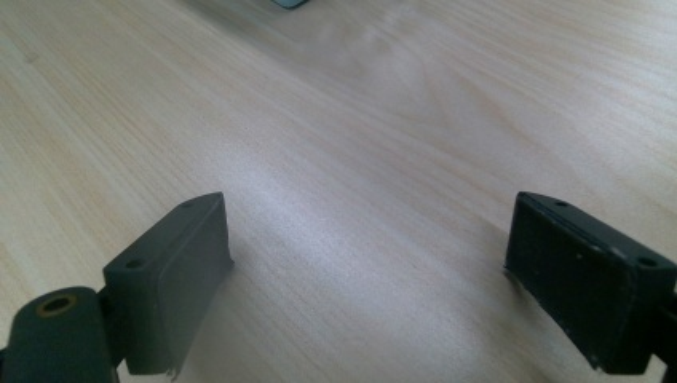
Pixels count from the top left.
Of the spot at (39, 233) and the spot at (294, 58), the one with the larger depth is the spot at (294, 58).
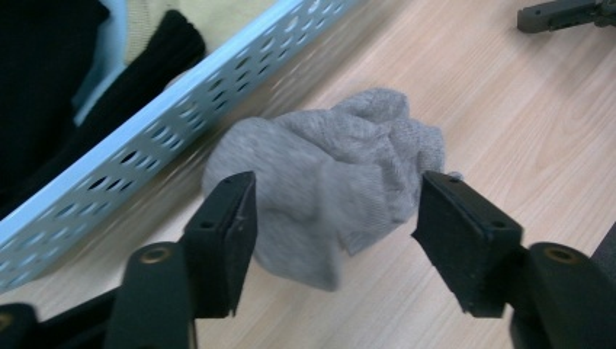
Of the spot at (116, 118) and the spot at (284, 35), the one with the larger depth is the spot at (116, 118).
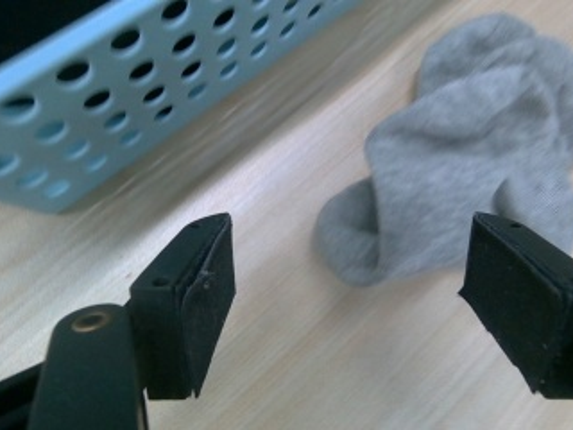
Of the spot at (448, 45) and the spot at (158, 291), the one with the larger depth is the spot at (448, 45).
